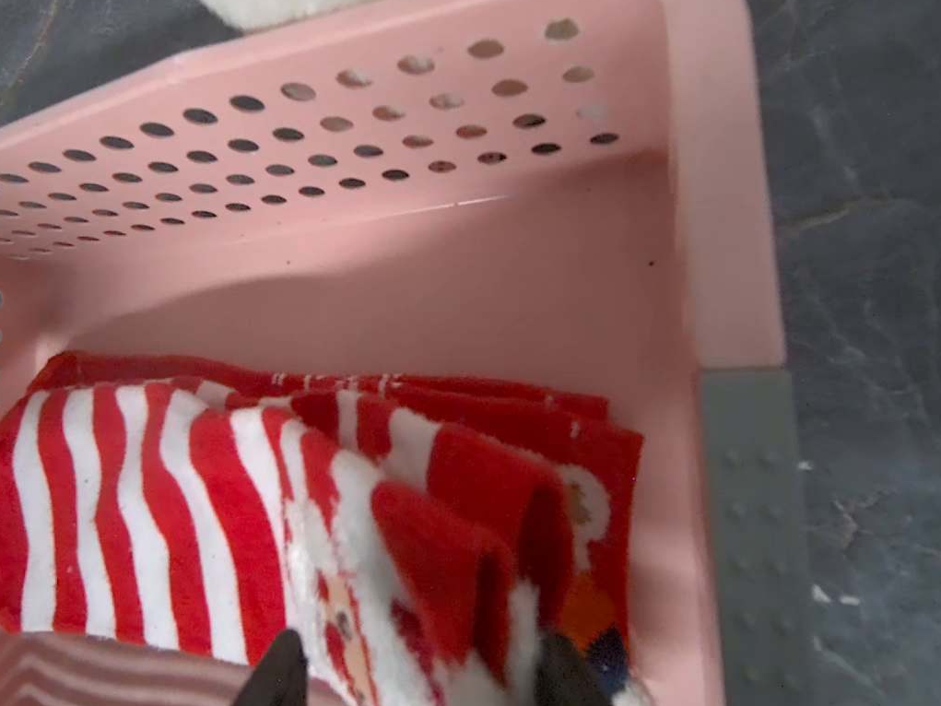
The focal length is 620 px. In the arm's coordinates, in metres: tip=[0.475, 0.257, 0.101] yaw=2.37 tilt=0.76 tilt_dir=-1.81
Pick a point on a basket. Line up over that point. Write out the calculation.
Basket: at (456, 179)
Spot straight below the gripper: (566, 552)
Offset right in the image ≈ -0.023 m
Offset up in the image ≈ 0.096 m
Image right, in the arm's axes = (cos(yaw), sin(yaw)) = (cos(2.37), sin(2.37)) = (-0.717, 0.697)
Image up, in the arm's axes = (-sin(yaw), cos(yaw)) = (-0.697, -0.717)
Move = offset right × image right + offset up × image up = -0.023 × (-0.717, 0.697) + 0.096 × (-0.697, -0.717) = (-0.050, -0.085) m
New position = tip + move = (0.475, 0.257) + (-0.050, -0.085) = (0.425, 0.172) m
Length of the move = √((-0.050)² + (-0.085)²) = 0.099 m
Lined up before the move (within 0.02 m)? 0.099 ≥ 0.02, so no
